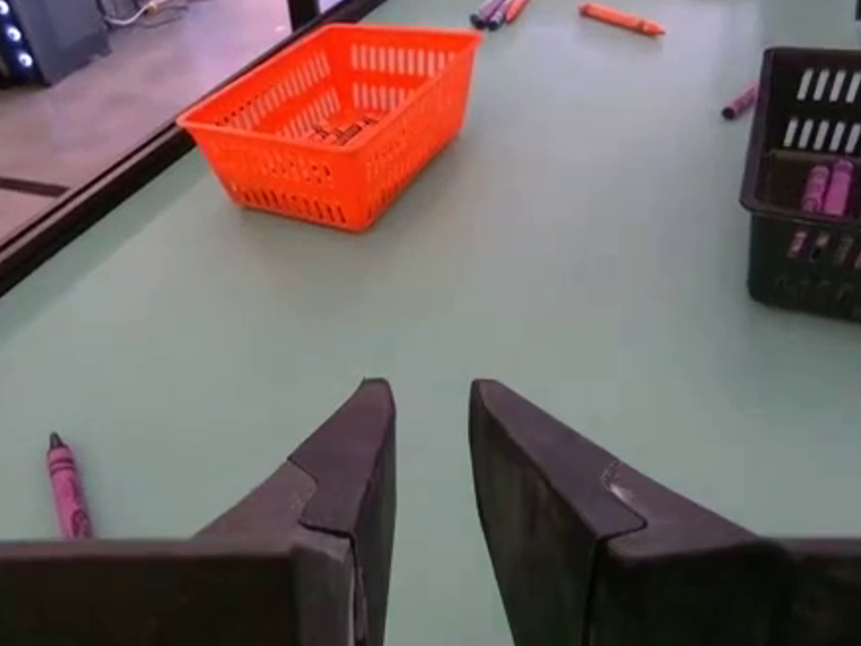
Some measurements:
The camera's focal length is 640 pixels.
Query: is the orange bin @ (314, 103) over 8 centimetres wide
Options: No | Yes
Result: Yes
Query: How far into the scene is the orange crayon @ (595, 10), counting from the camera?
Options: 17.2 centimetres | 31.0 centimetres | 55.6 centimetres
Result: 55.6 centimetres
